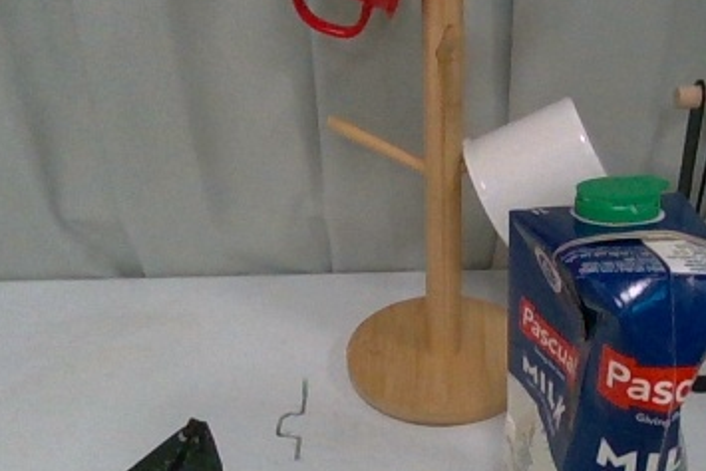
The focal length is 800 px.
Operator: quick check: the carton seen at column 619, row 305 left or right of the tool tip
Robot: right
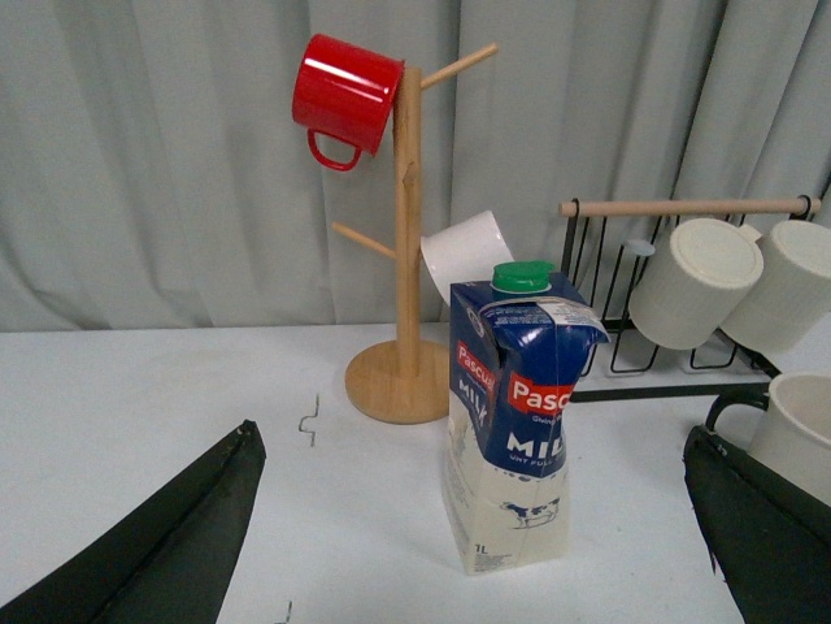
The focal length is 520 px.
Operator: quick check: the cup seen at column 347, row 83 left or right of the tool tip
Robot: left
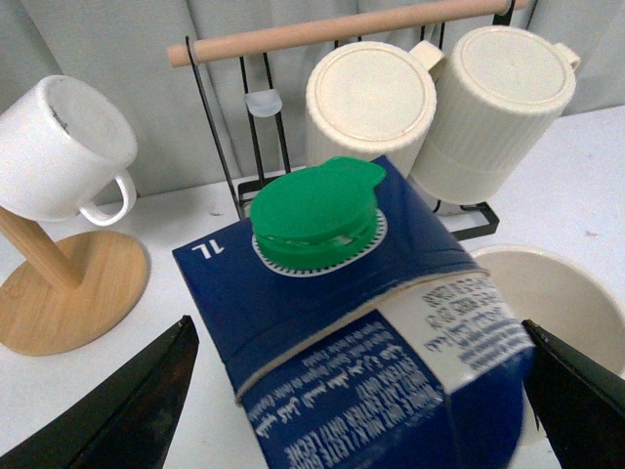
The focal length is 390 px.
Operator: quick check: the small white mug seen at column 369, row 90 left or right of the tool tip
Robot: right
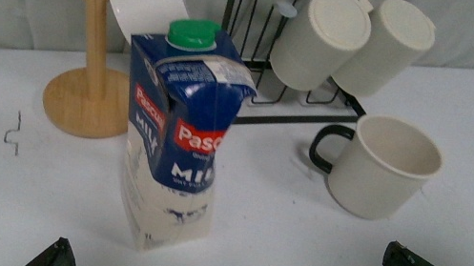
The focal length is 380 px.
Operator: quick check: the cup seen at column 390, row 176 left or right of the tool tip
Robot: right
